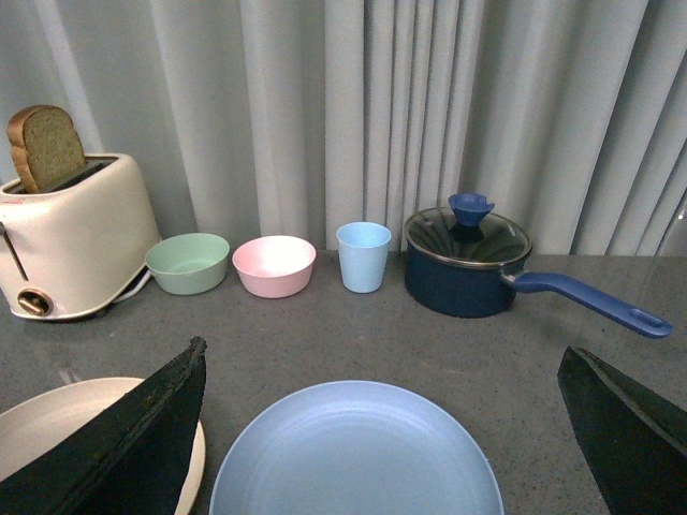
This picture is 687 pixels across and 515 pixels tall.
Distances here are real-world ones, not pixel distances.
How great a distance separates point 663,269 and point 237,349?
65.6 centimetres

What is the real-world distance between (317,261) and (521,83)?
1.259 ft

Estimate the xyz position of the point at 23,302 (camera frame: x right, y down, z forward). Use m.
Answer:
(-0.382, 0.047, 0.504)

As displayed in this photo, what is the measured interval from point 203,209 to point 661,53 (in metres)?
0.666

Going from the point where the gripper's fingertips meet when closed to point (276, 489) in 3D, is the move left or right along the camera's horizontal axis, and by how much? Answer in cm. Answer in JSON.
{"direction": "left", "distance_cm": 6.4}

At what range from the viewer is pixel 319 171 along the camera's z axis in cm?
67.4

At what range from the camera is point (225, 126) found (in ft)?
2.106

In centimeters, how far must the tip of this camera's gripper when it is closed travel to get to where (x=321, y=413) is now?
33.7

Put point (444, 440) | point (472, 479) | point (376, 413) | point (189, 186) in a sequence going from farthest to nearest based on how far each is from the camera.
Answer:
1. point (189, 186)
2. point (376, 413)
3. point (444, 440)
4. point (472, 479)

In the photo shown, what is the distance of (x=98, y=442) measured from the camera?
67 mm

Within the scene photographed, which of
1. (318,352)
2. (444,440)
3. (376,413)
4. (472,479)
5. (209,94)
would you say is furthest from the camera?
(209,94)

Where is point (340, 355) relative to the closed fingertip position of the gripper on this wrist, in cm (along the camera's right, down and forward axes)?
(-1.2, 8.6, 39.8)

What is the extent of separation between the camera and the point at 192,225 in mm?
744

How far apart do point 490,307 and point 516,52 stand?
33.6 centimetres

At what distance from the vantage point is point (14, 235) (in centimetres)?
46.2

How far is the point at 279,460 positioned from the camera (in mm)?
373

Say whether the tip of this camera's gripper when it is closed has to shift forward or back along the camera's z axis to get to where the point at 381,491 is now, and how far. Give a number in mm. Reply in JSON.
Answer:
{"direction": "forward", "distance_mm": 252}

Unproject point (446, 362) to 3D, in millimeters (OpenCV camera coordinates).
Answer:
(117, 114, 491)

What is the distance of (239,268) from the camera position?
0.588 m

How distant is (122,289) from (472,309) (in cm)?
47.0

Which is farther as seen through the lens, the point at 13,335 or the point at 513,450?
the point at 13,335

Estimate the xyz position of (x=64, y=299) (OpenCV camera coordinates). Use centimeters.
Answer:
(-33.7, 4.5, 51.2)

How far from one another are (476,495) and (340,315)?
0.902 ft

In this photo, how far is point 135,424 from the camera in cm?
7.1

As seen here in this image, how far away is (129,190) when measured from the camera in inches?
23.65

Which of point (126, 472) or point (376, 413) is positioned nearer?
point (126, 472)

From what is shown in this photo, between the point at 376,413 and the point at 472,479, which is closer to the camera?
the point at 472,479
